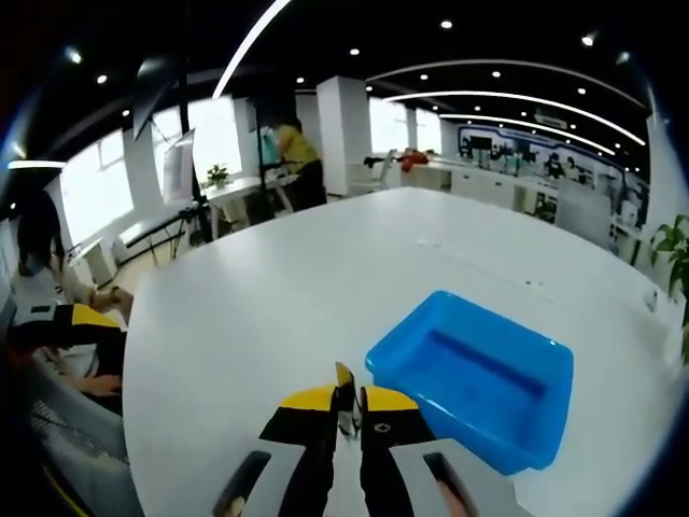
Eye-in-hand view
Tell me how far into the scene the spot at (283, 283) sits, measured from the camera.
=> 35.7 centimeters
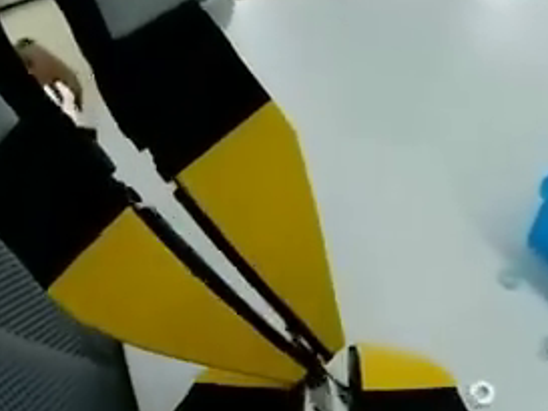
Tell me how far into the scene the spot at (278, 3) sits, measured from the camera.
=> 63.9 centimeters
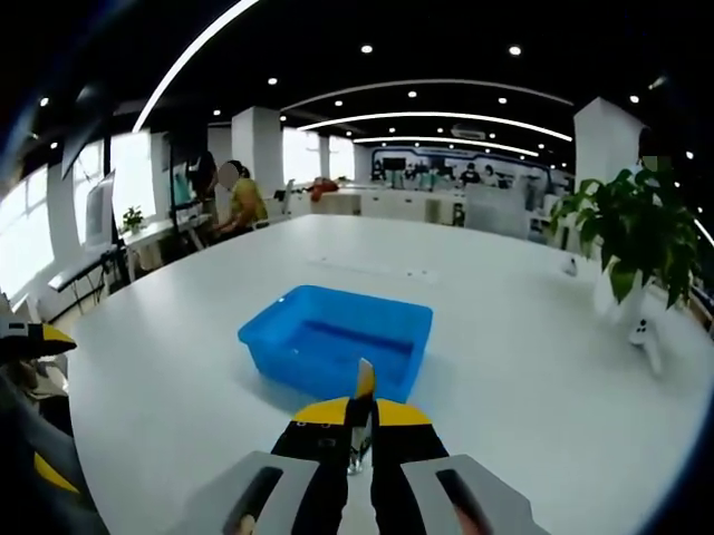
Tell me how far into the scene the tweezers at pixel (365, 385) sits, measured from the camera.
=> 8.5 centimeters
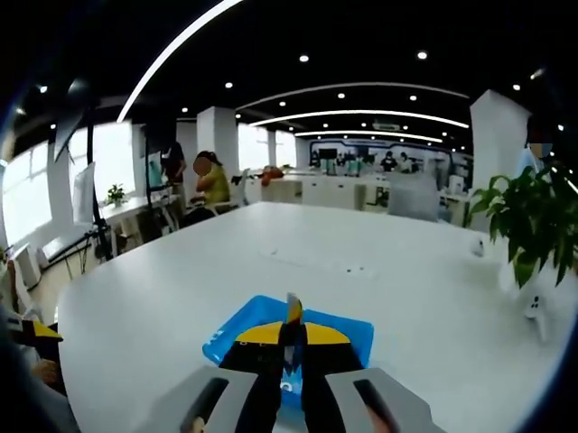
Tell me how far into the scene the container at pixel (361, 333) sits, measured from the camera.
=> 20.1 centimeters
